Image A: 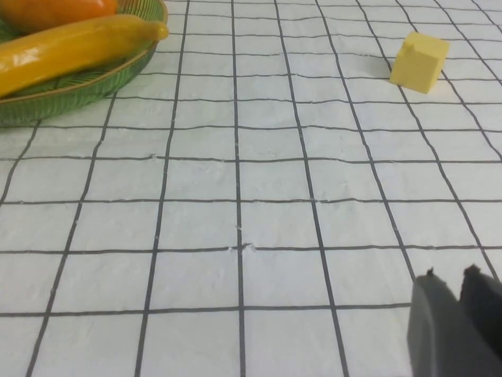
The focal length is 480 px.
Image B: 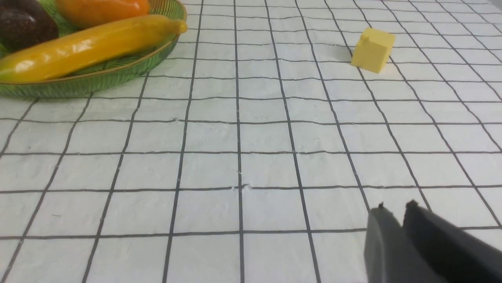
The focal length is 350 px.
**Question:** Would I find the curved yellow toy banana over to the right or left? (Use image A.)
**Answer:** left

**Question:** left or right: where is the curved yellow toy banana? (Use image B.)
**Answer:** left

